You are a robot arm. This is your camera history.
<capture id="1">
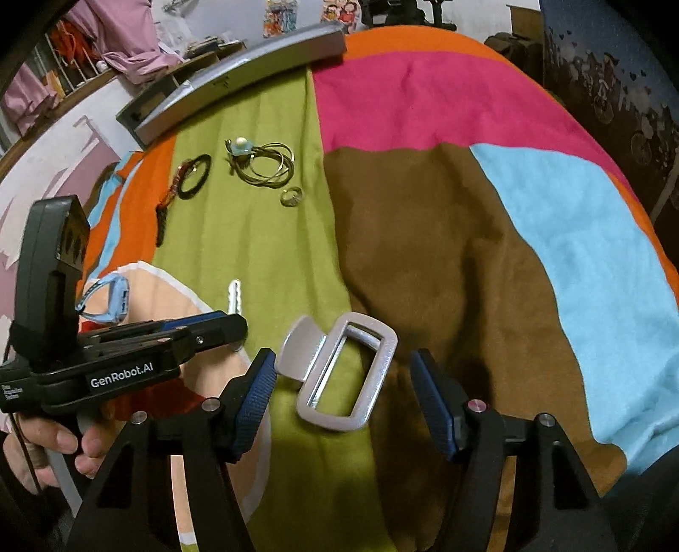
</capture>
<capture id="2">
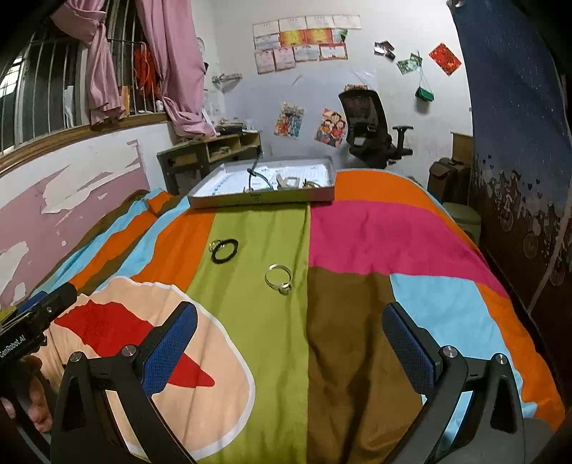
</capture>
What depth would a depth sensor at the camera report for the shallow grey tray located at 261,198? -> The shallow grey tray located at 261,198 sits about 46 cm away.
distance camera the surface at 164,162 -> Depth: 125 cm.
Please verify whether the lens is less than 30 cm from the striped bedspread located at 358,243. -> No.
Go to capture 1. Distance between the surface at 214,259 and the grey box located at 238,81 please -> It's about 25 cm.
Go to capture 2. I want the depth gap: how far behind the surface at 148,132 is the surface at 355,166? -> The surface at 355,166 sits 107 cm further back.
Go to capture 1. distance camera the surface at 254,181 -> I'd estimate 22 cm.
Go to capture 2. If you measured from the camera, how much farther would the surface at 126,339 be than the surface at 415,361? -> About 18 cm.
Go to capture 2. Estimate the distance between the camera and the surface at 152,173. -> Roughly 119 cm.
